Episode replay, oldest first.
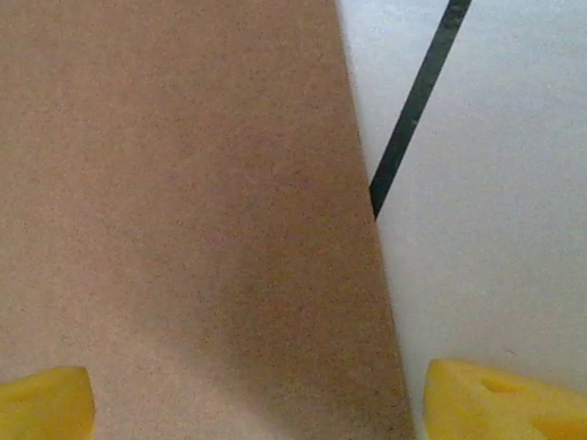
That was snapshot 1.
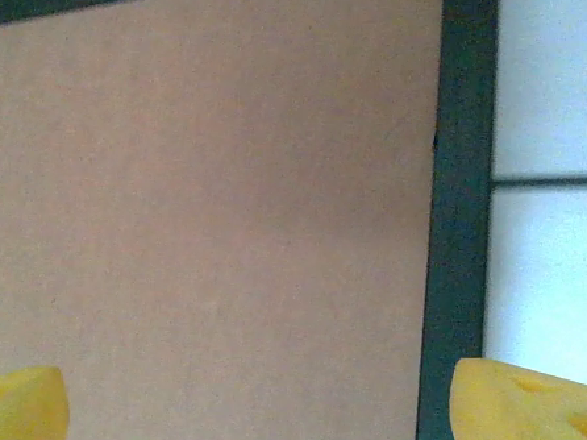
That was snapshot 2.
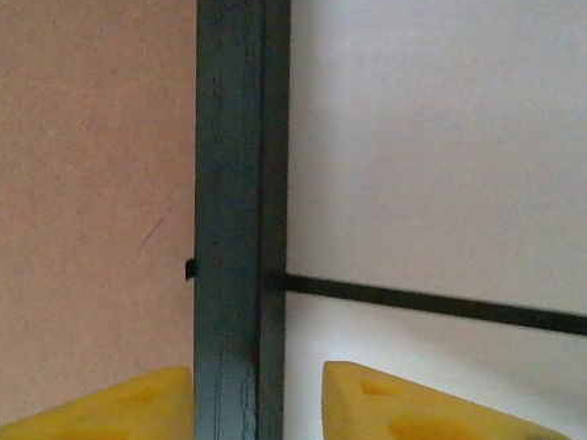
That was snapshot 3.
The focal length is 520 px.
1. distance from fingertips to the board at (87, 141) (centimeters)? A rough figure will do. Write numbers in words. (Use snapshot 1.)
Eight centimetres.
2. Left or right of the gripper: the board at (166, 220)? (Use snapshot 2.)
Left.
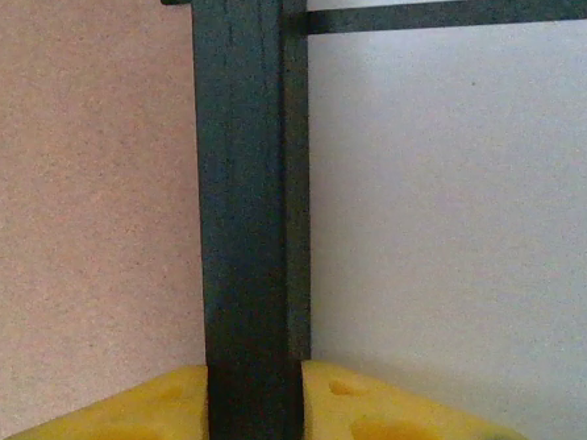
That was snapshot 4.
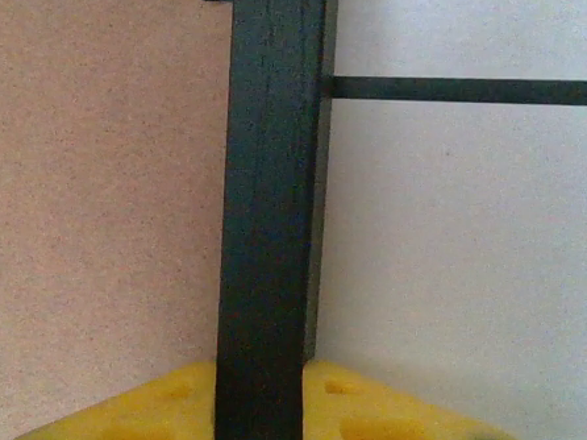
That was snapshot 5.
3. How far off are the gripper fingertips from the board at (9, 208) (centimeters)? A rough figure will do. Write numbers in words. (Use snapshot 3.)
Nine centimetres.
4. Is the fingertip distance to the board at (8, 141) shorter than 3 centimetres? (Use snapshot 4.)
No.
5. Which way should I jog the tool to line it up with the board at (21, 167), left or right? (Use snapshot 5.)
Left.
